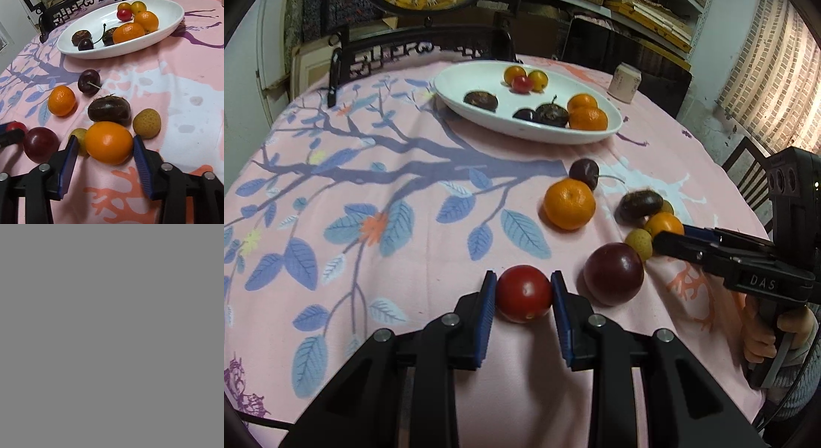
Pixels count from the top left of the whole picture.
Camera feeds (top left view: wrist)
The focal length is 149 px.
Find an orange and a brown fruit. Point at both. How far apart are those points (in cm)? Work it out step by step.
Orange: pixel (109, 142), depth ~ 10.6 cm
Brown fruit: pixel (109, 110), depth ~ 12.4 cm
Offset across the image ~ 2.2 cm
Depth offset = 12.4 - 10.6 = 1.8 cm
Total distance = sqrt(offset across the image**2 + depth offset**2) = sqrt(2.2**2 + 1.8**2) = 2.8 cm
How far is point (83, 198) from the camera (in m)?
0.110
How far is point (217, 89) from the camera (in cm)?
12.6
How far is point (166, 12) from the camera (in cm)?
24.8
